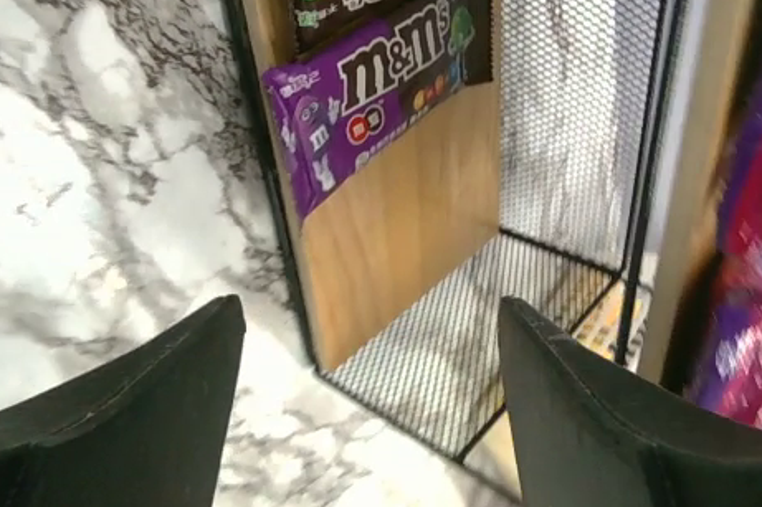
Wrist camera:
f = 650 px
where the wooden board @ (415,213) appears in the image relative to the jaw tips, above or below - above
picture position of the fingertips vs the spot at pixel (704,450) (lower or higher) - higher
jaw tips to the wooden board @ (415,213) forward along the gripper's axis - 14 cm
